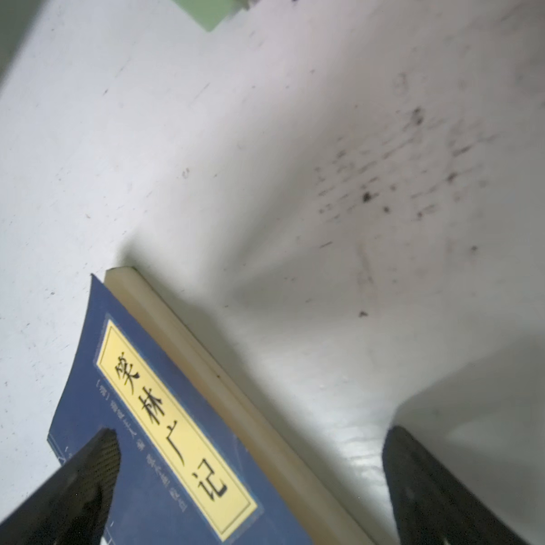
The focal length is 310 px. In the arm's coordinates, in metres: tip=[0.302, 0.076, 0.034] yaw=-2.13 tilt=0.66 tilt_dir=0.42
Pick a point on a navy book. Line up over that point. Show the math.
Navy book: at (195, 492)
Where the gripper would land: (285, 403)
Offset right in the image: about -0.032 m
Offset up in the image: about -0.036 m
Image right, in the arm's axes = (cos(yaw), sin(yaw)) = (cos(-2.13), sin(-2.13)) = (-0.531, -0.848)
Image up, in the arm's axes = (-sin(yaw), cos(yaw)) = (0.848, -0.531)
Move = offset right * image right + offset up * image up = -0.032 * (-0.531, -0.848) + (-0.036) * (0.848, -0.531) = (-0.014, 0.046) m
Goal = tip + move = (0.302, 0.076) + (-0.014, 0.046) = (0.288, 0.122) m
Distance to move = sqrt((-0.014)^2 + 0.046^2) = 0.048 m
Lined up before moving (within 0.02 m)? 0.048 >= 0.02, so no
